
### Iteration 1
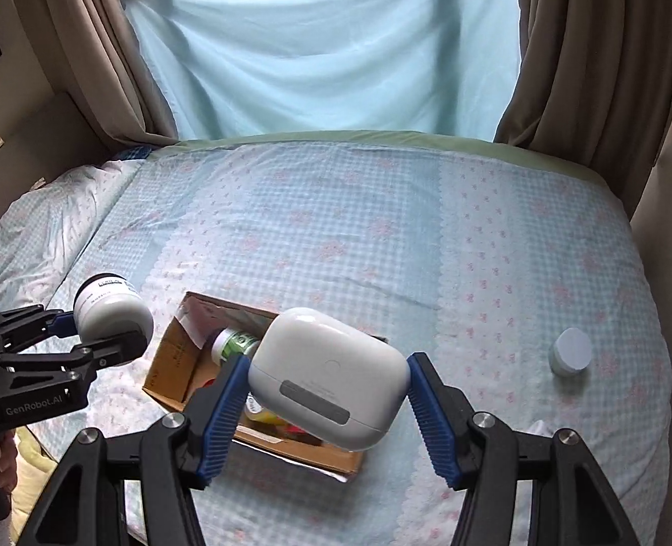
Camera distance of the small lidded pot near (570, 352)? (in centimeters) 35.1 cm
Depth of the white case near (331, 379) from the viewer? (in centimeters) 10.1 cm

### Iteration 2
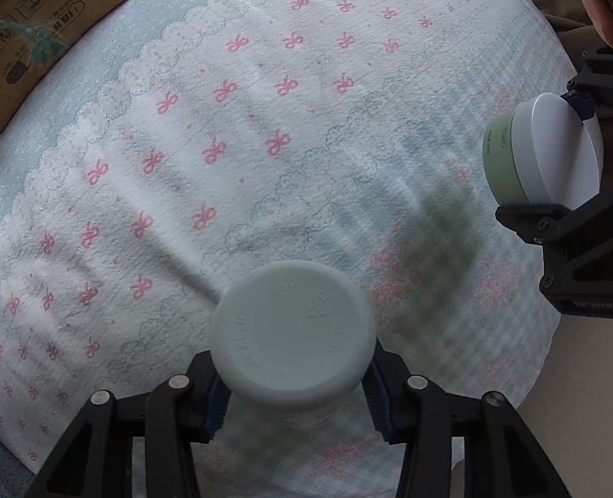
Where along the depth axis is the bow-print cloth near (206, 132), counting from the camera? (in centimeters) 14.3 cm
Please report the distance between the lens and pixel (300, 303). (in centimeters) 7.6 cm
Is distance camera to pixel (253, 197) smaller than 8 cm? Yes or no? No
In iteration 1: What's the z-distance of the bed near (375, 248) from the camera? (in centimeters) 55.5 cm
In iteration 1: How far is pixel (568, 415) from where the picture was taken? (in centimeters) 33.3 cm
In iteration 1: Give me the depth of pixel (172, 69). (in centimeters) 89.6 cm
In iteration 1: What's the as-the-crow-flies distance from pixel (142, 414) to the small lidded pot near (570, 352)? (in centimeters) 71.2 cm
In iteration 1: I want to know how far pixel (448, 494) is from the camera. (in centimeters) 31.5 cm
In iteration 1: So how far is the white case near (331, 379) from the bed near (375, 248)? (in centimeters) 46.7 cm
